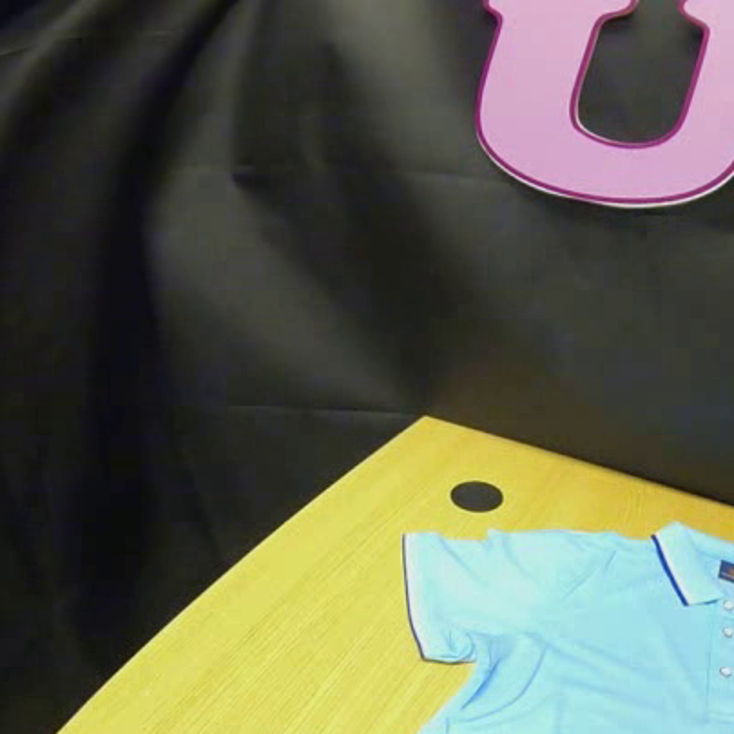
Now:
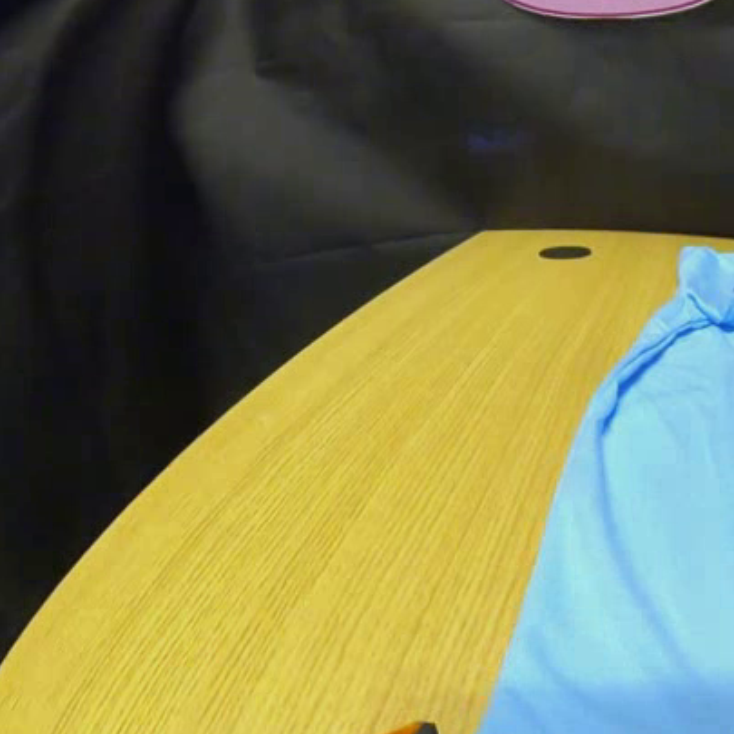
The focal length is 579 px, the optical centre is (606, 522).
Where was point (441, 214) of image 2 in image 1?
[386, 389]
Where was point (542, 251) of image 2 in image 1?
[465, 483]
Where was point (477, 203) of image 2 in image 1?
[424, 381]
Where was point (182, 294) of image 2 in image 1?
[131, 419]
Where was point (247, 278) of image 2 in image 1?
[196, 412]
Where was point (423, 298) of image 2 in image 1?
[301, 560]
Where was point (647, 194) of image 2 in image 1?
[588, 425]
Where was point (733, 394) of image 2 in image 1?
out of view
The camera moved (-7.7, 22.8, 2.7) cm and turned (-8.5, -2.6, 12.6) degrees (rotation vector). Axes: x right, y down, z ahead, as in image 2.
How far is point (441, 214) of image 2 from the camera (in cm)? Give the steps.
Match in image 1: (386, 389)
Lens distortion: too large to triangulate
Depth by eye ≈ 59.7 cm
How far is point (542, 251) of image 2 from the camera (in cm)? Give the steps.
Match in image 1: (465, 483)
Lens distortion: too large to triangulate
Depth by eye ≈ 53.9 cm
